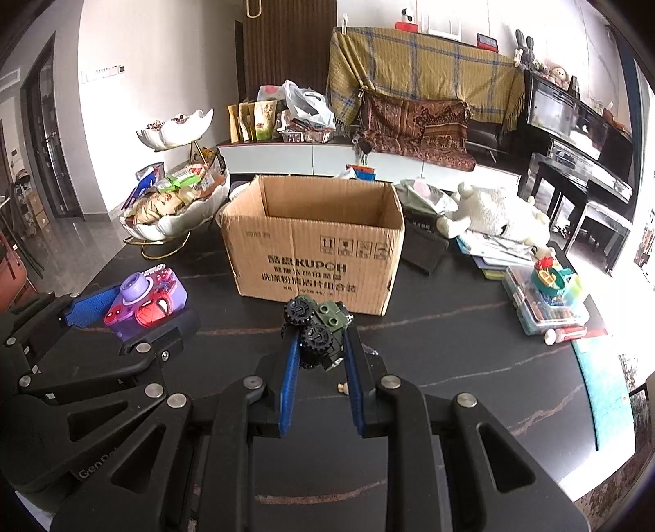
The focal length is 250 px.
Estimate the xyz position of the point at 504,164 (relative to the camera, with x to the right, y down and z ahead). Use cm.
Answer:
(119.6, -66.4, 121.0)

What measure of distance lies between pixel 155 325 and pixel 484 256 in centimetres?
53.8

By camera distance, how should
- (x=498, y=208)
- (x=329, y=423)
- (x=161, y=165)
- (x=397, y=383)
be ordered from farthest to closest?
(x=161, y=165) > (x=498, y=208) > (x=329, y=423) > (x=397, y=383)

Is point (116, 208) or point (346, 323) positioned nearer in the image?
point (346, 323)

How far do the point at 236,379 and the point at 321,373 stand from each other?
0.369 feet

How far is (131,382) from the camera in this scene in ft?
0.232

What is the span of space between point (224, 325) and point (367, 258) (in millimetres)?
236

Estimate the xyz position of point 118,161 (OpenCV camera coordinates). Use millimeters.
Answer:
(-1827, -947, 1578)

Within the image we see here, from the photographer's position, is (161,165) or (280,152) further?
(161,165)

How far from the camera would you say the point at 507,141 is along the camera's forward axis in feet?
3.812

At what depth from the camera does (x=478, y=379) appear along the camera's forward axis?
27.3cm

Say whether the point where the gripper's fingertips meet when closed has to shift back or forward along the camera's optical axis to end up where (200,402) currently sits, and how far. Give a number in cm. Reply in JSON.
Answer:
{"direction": "back", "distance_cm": 6.4}

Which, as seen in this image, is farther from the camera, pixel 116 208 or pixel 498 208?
pixel 116 208

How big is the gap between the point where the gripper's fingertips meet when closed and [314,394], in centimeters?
19.4

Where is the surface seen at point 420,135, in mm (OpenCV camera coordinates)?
(632, -828, 1349)

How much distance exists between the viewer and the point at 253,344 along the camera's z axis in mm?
336

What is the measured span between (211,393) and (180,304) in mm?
219

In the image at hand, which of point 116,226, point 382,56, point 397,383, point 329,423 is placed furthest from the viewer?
point 116,226

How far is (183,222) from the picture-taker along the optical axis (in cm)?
42.6

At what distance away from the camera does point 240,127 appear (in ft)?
4.617

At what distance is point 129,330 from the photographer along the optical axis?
0.338ft

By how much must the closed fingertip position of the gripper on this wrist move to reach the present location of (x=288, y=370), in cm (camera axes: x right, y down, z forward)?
(-1.2, -0.1, -4.8)

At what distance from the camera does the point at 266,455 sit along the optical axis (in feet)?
0.716

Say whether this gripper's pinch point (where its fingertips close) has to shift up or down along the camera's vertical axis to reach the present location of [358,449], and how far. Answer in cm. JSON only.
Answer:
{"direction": "down", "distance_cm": 16.7}

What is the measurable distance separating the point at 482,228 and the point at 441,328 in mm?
280

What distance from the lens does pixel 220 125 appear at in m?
2.941

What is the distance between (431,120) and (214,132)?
2822mm
